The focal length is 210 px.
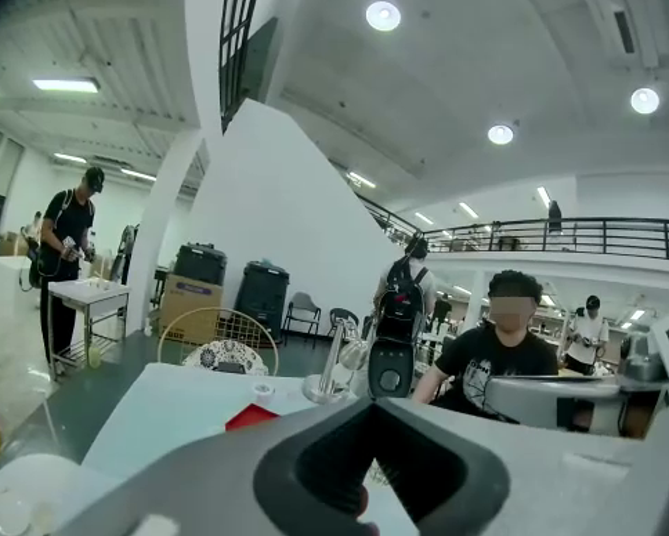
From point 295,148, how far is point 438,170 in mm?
4429

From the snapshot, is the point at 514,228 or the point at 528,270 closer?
the point at 528,270

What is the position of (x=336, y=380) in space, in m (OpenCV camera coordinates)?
(-0.001, 0.251, 0.428)

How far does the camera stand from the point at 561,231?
280.5cm

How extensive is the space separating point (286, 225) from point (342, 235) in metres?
0.969

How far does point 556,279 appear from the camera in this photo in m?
2.704

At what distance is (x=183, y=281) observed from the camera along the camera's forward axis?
2.054 meters

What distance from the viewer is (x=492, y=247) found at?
4.403 meters

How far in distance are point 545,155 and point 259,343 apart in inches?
256.09

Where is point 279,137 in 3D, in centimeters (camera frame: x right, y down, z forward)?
(-96.3, -220.7, 332.8)

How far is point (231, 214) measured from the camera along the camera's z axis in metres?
3.023

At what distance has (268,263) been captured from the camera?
278.8 centimetres

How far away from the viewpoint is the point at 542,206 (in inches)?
173.96

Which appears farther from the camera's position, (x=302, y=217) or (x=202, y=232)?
(x=302, y=217)

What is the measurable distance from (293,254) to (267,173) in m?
1.373

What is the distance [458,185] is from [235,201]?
5.371 m

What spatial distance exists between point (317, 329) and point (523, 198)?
6.563 meters

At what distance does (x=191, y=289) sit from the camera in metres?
2.081

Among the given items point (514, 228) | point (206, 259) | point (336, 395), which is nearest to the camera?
point (336, 395)

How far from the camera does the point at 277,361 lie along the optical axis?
94.6 cm

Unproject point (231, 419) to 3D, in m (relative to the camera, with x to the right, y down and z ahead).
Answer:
(-0.224, 0.300, 0.352)

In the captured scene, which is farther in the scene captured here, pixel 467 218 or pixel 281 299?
pixel 467 218

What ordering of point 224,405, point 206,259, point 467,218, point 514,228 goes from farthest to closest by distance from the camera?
point 467,218
point 514,228
point 206,259
point 224,405
